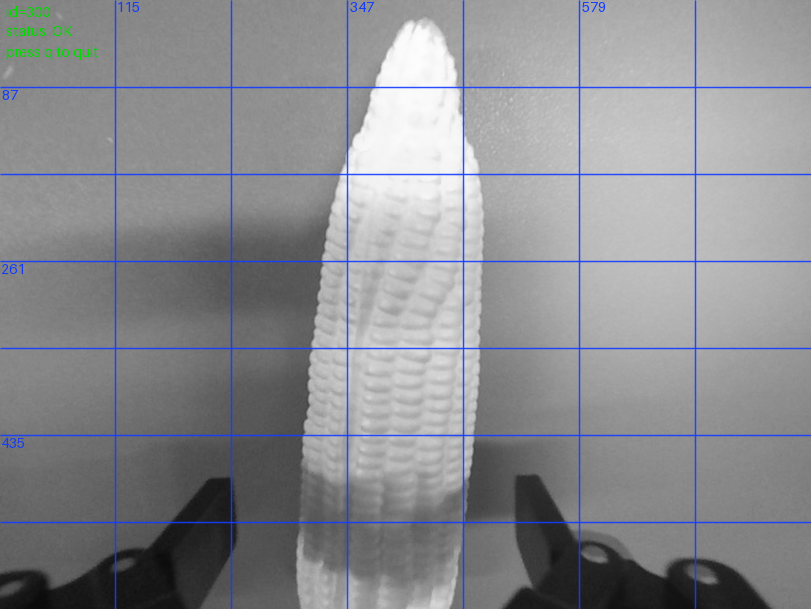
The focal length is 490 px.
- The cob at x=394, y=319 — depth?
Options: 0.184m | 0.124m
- 0.124m
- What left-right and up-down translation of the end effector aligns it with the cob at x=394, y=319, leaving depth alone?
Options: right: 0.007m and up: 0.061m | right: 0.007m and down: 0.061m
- right: 0.007m and up: 0.061m
